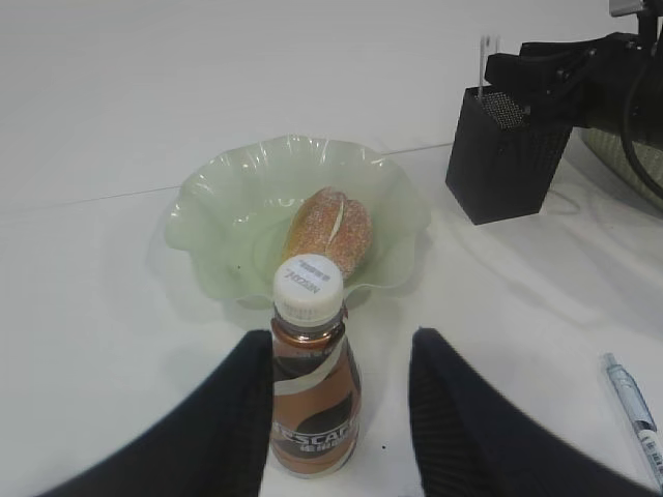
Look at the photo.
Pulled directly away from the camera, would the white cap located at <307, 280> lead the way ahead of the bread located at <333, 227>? no
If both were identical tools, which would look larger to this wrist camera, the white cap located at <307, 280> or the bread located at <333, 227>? the white cap
